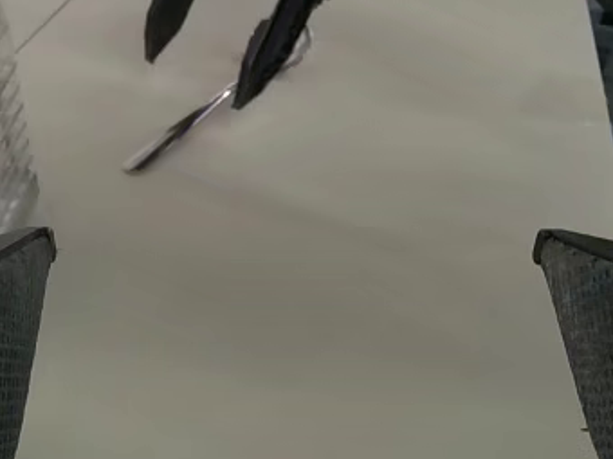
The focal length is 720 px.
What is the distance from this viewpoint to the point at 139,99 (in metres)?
0.43

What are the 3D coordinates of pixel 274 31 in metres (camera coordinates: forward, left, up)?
(0.376, 0.017, 0.106)

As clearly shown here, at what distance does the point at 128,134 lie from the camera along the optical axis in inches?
16.01

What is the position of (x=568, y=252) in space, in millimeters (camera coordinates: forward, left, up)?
(98, -34, -3)

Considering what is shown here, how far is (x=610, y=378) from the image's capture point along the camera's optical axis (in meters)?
0.09

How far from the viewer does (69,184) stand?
14.61 inches

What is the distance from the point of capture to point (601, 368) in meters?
0.09

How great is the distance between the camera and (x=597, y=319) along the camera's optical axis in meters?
0.09

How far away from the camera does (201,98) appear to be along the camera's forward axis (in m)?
0.44

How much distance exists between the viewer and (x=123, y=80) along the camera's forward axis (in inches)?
17.48

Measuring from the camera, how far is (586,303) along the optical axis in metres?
0.09
